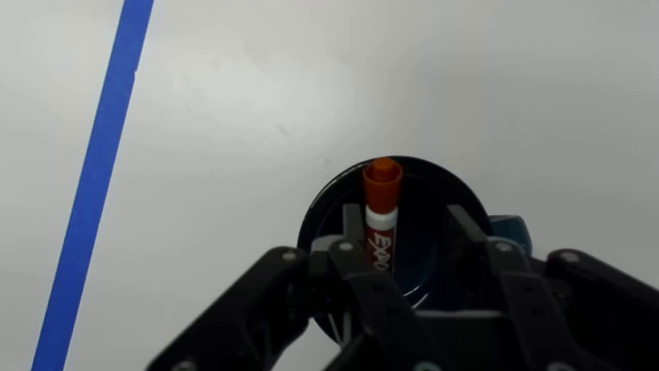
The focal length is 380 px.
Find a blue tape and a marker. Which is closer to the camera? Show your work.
Blue tape: pixel (106, 129), depth ≈ 29.4 cm
Marker: pixel (381, 222), depth ≈ 19.5 cm
Depths: 19.5 < 29.4
Closer to the camera: marker
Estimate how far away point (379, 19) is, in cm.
29.5
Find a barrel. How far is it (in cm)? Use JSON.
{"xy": [379, 248], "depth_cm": 20.9}
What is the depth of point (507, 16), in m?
0.292
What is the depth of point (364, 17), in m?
0.295
